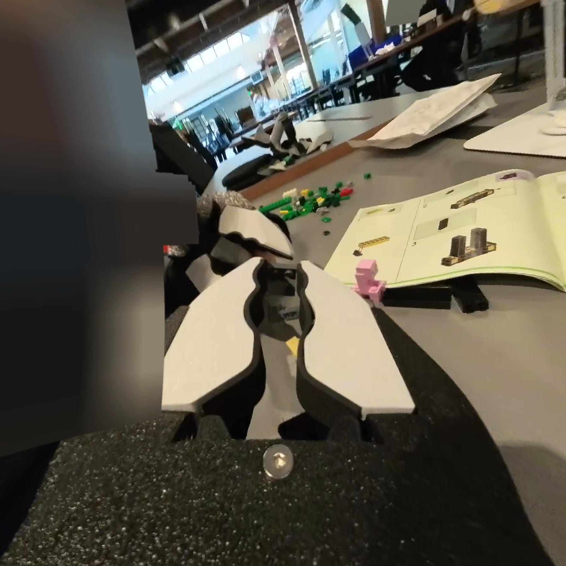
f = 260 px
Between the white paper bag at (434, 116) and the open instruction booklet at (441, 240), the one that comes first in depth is the open instruction booklet.
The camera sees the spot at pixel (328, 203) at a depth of 18 inches.
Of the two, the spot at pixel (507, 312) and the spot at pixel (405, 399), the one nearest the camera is the spot at pixel (405, 399).
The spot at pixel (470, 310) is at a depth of 7 inches.
